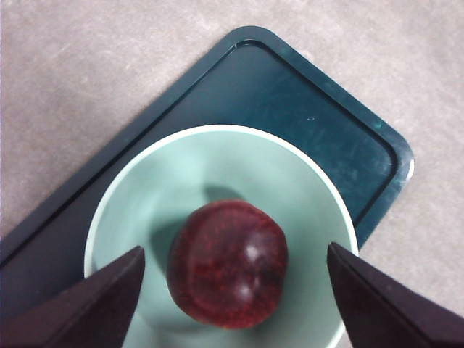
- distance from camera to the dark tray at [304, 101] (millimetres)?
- 242 millimetres.
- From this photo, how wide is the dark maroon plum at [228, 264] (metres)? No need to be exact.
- 0.06 metres.
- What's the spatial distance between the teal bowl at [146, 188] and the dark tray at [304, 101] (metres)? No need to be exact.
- 0.13 metres.
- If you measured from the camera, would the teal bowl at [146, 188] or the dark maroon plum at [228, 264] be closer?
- The dark maroon plum.
